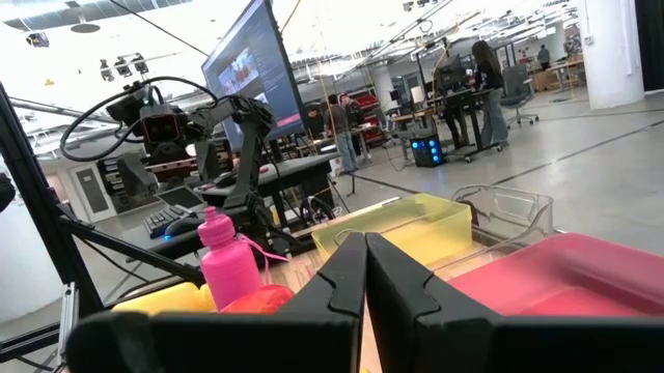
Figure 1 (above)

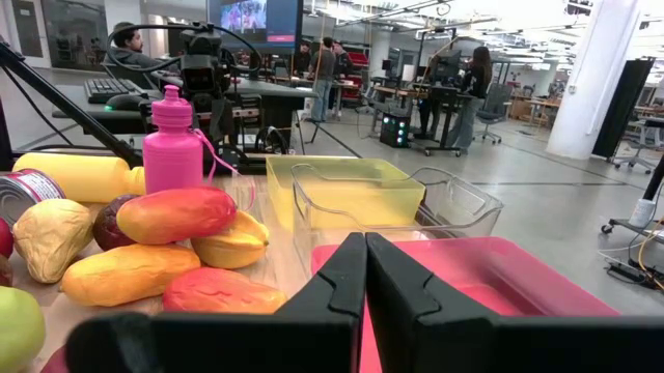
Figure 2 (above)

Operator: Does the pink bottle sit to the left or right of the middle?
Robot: left
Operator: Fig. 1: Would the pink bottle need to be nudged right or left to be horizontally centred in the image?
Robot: right
